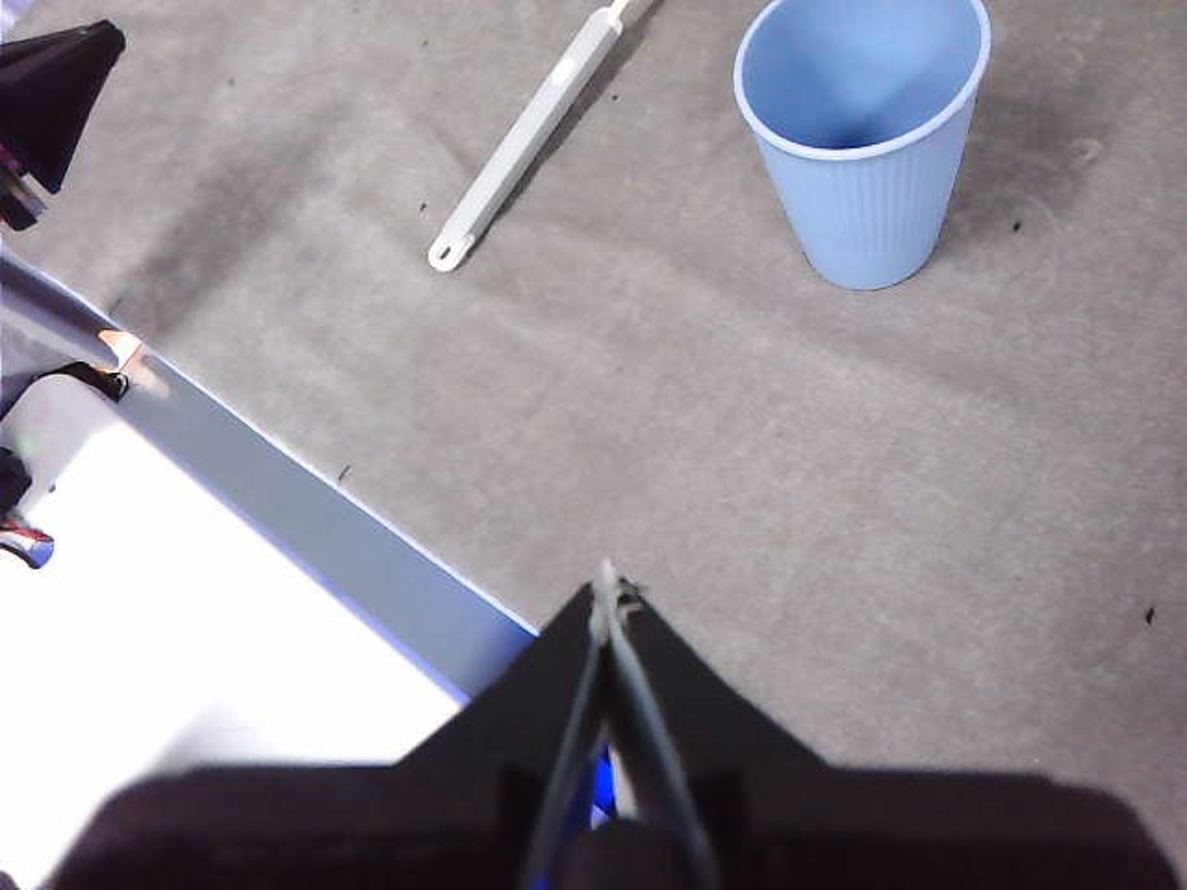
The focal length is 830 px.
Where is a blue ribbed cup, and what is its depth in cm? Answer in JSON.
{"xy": [855, 91], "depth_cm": 33.1}
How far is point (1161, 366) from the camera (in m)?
0.318
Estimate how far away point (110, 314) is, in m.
0.512
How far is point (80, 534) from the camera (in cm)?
45.0
